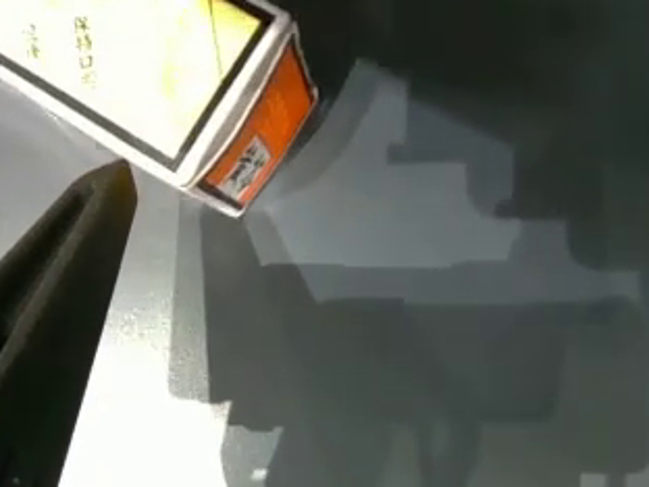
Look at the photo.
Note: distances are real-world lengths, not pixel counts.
How far do you reckon pixel x=377, y=21 is from pixel x=30, y=365? Round it.
Approximately 12 centimeters
distance camera pixel x=554, y=267
Round it.
Approximately 16 centimeters
What's the depth of pixel x=169, y=327 in this frame? Round it.
Approximately 16 centimeters
Give me the range from the camera to pixel x=300, y=448. Round it.
Approximately 15 centimeters
Depth estimate for pixel x=171, y=336, please. Round it.
Approximately 16 centimeters
